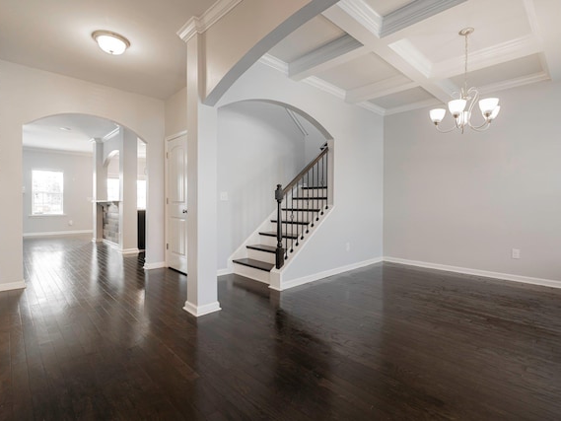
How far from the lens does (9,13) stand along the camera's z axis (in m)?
2.75

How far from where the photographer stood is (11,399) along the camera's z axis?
65.4 inches

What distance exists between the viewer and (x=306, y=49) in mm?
3313

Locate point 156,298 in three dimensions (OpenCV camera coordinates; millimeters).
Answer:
(-1461, 1032, 3414)

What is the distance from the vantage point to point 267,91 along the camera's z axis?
352 cm

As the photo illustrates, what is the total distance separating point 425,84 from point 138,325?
179 inches

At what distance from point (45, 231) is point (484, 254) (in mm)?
12001

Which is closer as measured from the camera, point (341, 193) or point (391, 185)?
point (341, 193)

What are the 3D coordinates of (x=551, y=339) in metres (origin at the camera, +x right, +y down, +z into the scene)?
(2.25, 1.07, 2.36)

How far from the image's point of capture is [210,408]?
62.6 inches

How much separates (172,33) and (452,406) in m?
3.92

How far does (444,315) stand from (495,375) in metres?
1.01

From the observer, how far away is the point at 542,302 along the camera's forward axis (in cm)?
324

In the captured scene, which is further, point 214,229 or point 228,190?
point 228,190

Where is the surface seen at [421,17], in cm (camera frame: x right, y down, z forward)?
(126, -173, 256)

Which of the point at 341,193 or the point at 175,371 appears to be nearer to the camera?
the point at 175,371

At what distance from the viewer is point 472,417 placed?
1.51 m

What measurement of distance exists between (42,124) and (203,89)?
19.8 ft

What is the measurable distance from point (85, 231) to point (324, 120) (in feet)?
32.6

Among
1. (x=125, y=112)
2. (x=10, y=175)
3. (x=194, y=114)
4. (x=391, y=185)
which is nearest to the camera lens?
(x=194, y=114)

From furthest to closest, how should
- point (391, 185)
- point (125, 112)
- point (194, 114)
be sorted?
point (391, 185), point (125, 112), point (194, 114)

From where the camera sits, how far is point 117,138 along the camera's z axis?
7.13 meters

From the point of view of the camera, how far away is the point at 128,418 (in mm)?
1513
